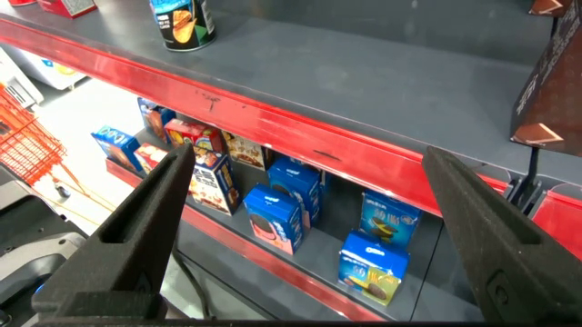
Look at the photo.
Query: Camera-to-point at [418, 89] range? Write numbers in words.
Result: Two hundred sixty-eight millimetres.
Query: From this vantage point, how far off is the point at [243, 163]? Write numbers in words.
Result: Seven hundred sixty-nine millimetres.
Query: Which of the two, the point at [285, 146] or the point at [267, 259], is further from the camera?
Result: The point at [267, 259].
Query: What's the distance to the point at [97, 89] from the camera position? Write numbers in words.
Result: One thousand eight hundred twenty-five millimetres.
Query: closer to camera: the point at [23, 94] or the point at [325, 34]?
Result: The point at [325, 34].
